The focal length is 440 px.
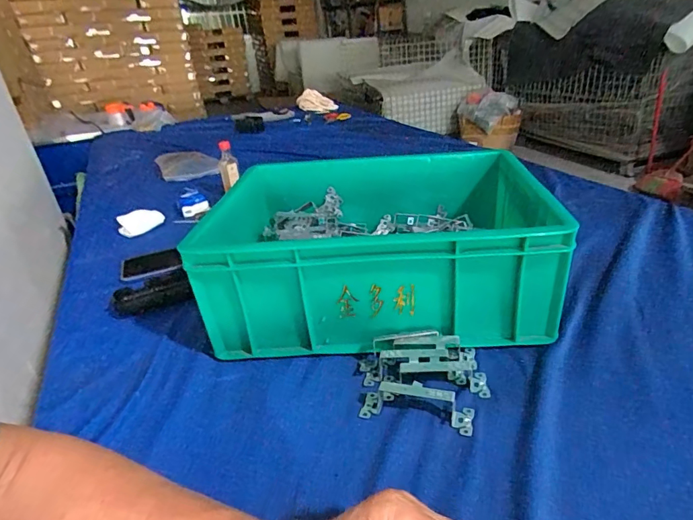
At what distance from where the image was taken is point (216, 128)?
1.623m

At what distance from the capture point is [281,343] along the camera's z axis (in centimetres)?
51.1

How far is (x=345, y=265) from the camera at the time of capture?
1.478 ft

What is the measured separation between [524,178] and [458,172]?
11.3 centimetres

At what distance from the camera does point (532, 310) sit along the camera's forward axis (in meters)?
0.469

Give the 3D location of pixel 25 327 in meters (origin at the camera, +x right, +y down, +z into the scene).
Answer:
(-0.790, 0.167, 1.170)

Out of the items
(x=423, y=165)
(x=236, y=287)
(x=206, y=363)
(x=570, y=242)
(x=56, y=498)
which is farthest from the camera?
(x=423, y=165)

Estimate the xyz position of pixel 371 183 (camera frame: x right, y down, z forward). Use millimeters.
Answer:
(41, -122, 698)

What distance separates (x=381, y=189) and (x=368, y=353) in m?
0.300

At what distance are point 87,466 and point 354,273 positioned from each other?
265mm

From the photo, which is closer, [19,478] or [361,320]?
[19,478]

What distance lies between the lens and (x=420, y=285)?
467 millimetres

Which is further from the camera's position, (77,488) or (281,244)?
(281,244)

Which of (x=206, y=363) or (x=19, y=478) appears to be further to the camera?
(x=206, y=363)

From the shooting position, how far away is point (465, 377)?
44.9 cm

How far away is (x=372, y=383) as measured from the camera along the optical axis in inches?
18.15

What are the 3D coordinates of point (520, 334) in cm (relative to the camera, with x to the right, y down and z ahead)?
(19.8, 8.5, 48.6)

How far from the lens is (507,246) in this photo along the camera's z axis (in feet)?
1.417

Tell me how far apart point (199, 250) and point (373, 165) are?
0.330m

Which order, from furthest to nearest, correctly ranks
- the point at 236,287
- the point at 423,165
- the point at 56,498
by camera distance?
the point at 423,165
the point at 236,287
the point at 56,498

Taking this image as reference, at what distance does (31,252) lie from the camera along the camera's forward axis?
4.342 feet

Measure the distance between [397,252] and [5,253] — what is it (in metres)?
1.238

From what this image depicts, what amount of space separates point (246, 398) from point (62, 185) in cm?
147.1
